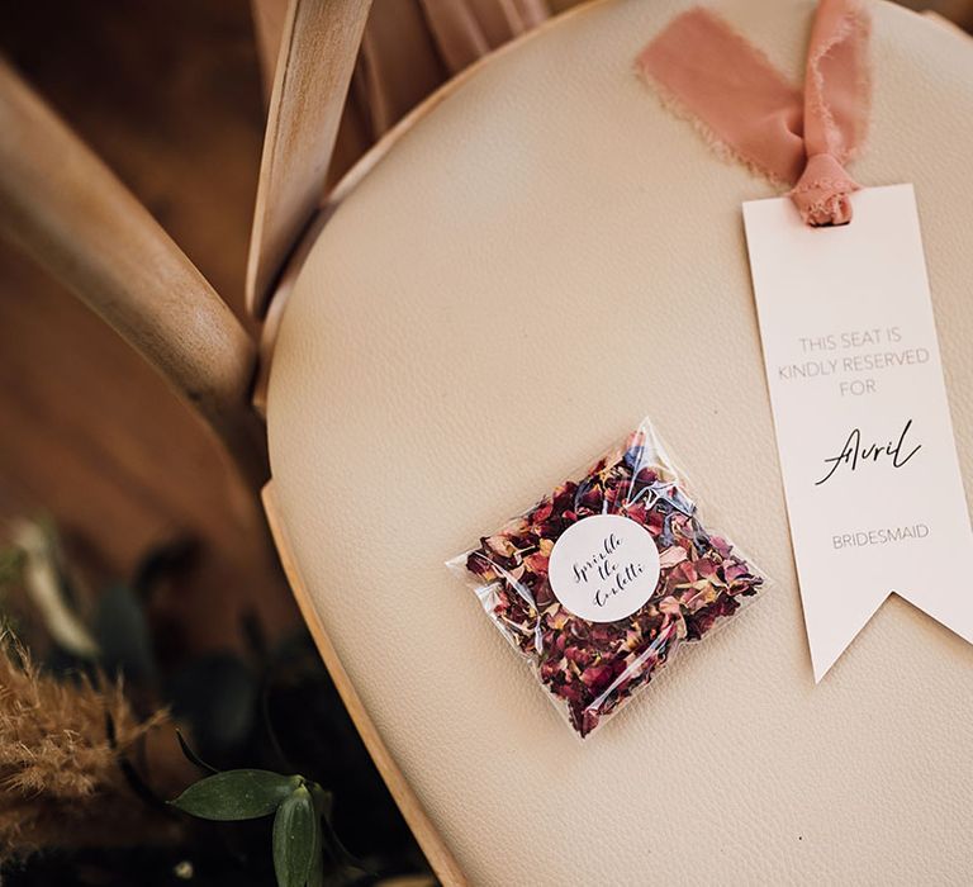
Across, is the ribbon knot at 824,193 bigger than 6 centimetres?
no
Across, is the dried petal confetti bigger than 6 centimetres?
yes
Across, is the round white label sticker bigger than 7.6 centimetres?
no
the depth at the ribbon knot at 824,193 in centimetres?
I'd say 47.0 centimetres.
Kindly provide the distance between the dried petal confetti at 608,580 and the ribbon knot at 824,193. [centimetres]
Close to 15.8 centimetres.
